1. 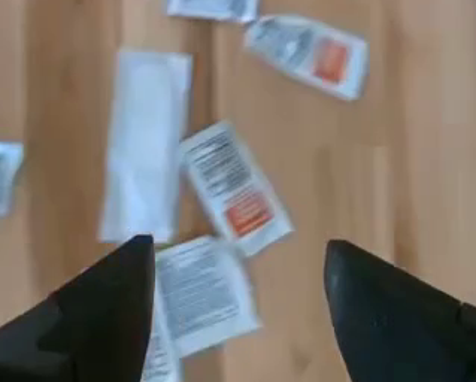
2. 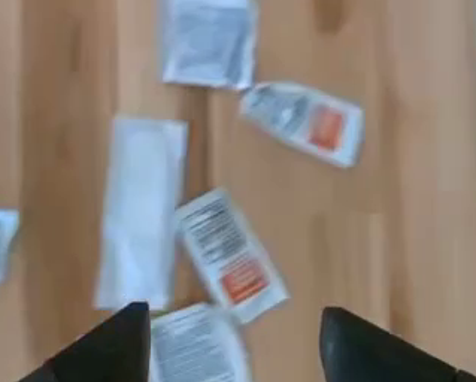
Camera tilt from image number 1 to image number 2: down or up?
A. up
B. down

A

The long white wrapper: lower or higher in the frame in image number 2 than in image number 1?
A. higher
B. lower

B

